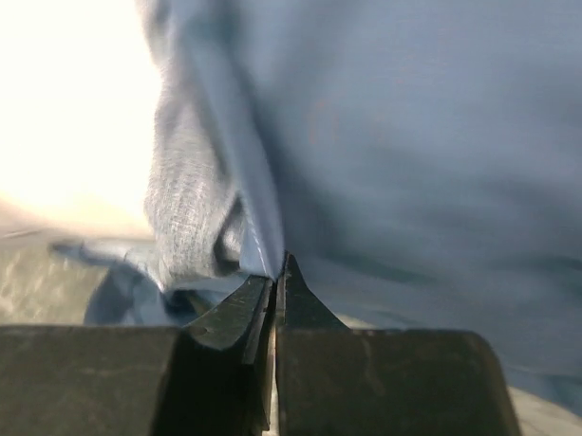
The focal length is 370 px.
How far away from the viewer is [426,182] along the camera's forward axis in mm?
147

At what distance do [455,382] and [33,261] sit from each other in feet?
1.532

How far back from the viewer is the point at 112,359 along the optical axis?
32 millimetres

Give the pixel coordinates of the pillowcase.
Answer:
[409,144]

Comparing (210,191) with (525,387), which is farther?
(525,387)

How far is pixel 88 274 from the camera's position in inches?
14.70

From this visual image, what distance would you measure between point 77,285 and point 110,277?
5.2 cm

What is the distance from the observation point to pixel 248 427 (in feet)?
0.235

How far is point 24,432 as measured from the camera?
0.094 ft

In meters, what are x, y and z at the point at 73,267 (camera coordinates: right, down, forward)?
(-0.223, 0.051, 0.380)

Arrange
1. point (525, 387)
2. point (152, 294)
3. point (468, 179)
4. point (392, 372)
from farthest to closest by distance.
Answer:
1. point (152, 294)
2. point (525, 387)
3. point (468, 179)
4. point (392, 372)

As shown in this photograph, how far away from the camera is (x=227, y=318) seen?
0.083 metres

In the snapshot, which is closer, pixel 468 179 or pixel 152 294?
pixel 468 179

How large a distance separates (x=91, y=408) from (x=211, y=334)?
0.044 metres

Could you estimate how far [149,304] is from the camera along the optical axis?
32.8 centimetres

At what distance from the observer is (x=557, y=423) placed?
0.248m

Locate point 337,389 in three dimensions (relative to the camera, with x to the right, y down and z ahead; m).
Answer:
(0.004, 0.014, 0.030)

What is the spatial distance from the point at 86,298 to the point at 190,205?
0.937 ft
